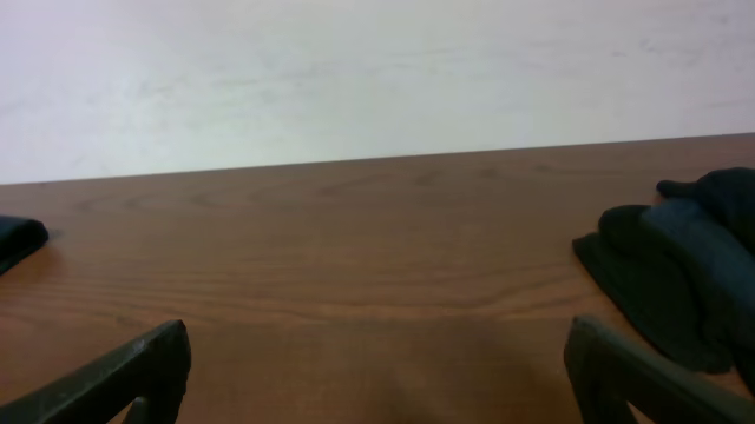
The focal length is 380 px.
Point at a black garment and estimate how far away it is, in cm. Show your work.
Location: (645, 272)
Endpoints: (600, 219), (728, 369)
Apparent span = sqrt((728 - 600)^2 + (369 - 219)^2) = 197 px
Actual span: about 16.6 cm
Depth = focal length * actual span / apparent span = 380 * 16.6 / 197 = 32.0 cm
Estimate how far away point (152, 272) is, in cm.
41.8
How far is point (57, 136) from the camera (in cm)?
63.8
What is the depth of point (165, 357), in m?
0.087
